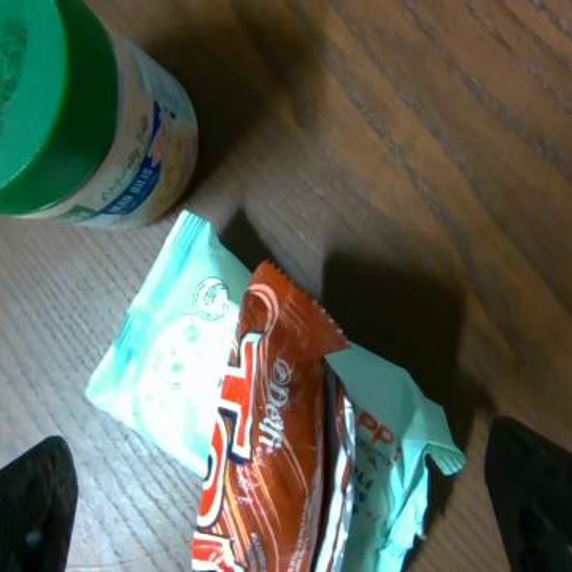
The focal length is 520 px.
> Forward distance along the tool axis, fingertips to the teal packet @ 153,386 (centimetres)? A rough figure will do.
8 centimetres
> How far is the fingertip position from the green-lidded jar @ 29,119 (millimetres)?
97 millimetres
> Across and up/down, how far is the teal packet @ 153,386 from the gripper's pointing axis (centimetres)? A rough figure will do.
4 centimetres left and 4 centimetres down
